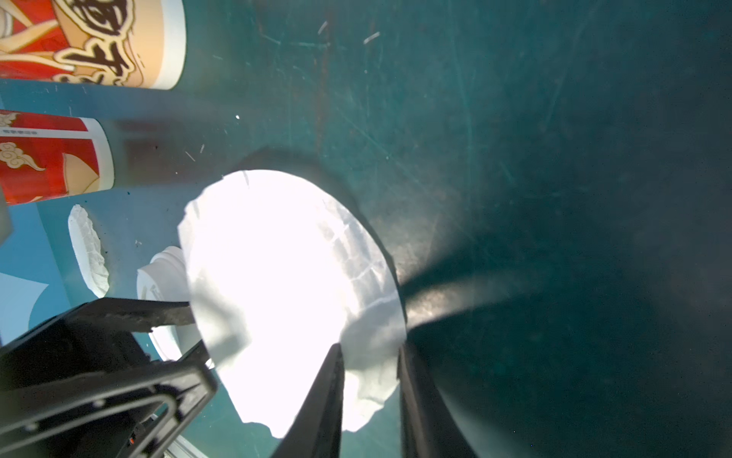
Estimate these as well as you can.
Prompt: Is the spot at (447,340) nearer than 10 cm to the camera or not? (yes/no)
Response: Yes

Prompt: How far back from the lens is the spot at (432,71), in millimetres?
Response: Approximately 74 mm.

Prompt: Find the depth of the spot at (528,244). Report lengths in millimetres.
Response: Roughly 69 mm from the viewpoint.

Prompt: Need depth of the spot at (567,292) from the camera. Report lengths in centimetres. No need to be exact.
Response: It's about 7 cm away.

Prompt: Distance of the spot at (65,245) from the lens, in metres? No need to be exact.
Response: 0.41 m or so.

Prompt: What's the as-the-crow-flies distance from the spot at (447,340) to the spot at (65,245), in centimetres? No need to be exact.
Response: About 61 cm apart.

